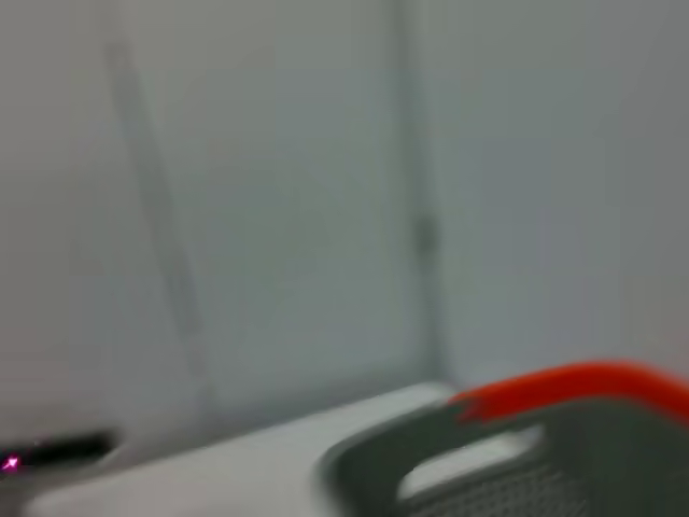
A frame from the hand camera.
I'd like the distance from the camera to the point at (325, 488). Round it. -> 15in from the camera.
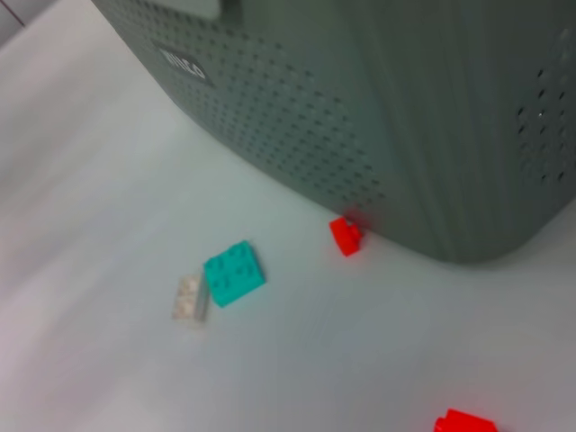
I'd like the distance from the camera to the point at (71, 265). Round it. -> 16in from the camera.
